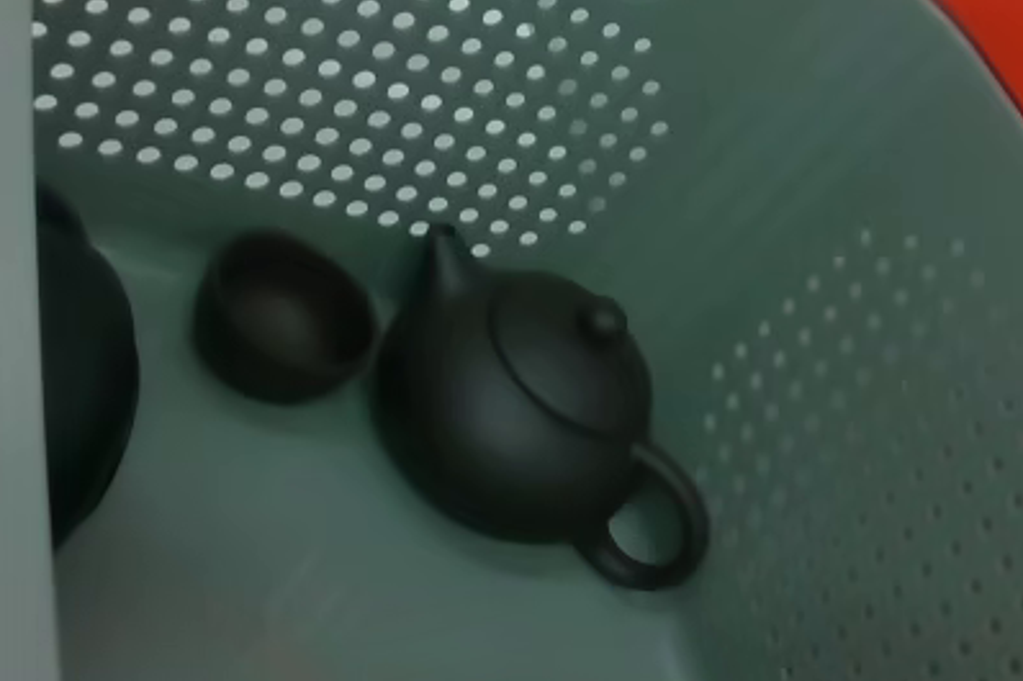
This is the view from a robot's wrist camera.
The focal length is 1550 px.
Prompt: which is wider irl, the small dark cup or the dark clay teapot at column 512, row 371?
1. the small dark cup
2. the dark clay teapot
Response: 2

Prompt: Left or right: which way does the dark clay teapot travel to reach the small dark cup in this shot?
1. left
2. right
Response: 1

